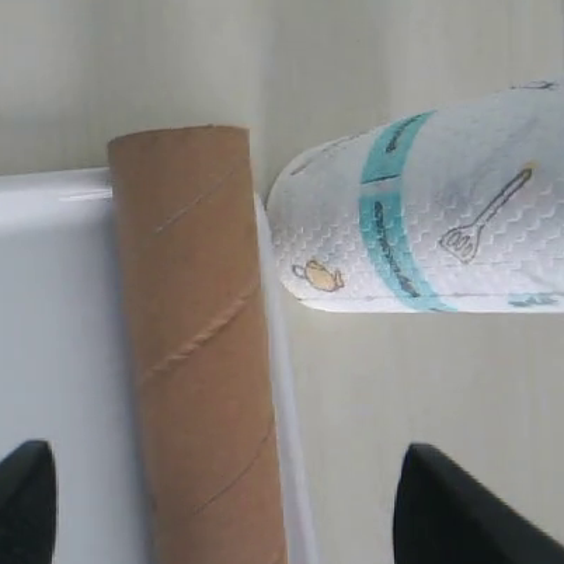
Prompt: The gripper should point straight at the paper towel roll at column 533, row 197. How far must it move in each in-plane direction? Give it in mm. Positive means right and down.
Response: [91, -30]

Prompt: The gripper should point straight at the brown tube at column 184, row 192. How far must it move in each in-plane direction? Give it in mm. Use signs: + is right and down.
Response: [-15, -28]

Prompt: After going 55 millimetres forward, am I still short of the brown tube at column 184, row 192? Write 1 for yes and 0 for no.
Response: 1

